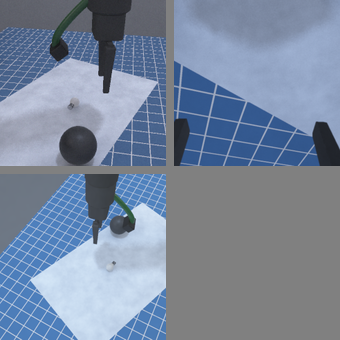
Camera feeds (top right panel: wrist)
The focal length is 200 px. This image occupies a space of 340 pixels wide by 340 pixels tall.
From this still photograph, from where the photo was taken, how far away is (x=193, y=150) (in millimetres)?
267

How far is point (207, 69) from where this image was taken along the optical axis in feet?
0.621

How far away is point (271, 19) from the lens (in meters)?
0.162

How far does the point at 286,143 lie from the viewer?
0.262 m

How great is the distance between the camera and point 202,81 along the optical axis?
0.199m

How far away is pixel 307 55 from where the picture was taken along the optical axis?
7.17 inches

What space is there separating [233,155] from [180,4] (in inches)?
7.96

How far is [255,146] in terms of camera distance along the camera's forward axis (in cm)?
26.5

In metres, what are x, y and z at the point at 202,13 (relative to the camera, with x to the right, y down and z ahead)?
(-0.042, -0.054, 0.157)

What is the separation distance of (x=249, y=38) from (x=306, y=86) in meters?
0.076

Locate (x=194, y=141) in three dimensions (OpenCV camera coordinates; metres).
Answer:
(-0.079, 0.074, 0.256)

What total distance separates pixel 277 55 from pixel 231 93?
63mm

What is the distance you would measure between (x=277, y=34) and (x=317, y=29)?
0.107 ft

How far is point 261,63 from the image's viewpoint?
7.33 inches

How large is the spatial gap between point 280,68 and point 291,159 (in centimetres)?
15.5

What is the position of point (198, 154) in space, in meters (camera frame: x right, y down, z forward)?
(-0.078, 0.096, 0.273)

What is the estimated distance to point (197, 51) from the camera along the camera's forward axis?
0.178 metres
